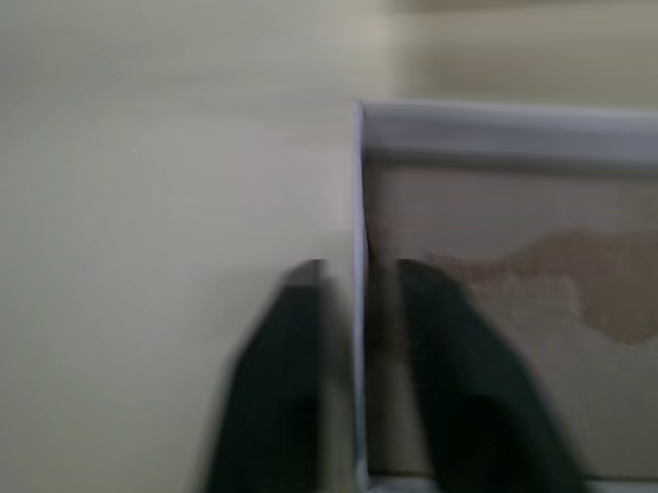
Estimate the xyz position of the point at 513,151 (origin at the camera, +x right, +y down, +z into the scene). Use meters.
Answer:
(0.056, -0.028, 0.118)

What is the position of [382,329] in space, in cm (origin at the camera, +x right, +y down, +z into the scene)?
(1.4, 2.0, 9.6)

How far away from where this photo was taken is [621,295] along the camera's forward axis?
0.107m

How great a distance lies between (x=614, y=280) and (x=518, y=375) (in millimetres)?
65

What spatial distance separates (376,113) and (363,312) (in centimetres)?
5.6

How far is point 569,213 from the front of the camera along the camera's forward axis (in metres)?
0.114

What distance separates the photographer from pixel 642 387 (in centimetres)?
9.8

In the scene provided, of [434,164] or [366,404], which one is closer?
[366,404]

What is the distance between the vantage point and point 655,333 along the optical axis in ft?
0.338

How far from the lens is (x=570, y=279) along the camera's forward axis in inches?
4.24

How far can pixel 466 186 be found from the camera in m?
0.117

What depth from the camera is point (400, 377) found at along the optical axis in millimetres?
91

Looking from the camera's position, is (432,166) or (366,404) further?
(432,166)

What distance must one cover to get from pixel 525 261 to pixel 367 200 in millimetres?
46

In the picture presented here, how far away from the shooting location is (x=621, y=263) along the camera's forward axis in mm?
109

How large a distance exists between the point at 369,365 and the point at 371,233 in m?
0.035

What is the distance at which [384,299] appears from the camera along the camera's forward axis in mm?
99

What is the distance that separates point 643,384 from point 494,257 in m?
0.046

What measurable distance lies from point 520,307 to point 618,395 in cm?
3.0

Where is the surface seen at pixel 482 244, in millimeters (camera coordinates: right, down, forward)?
(43, 0, 110)
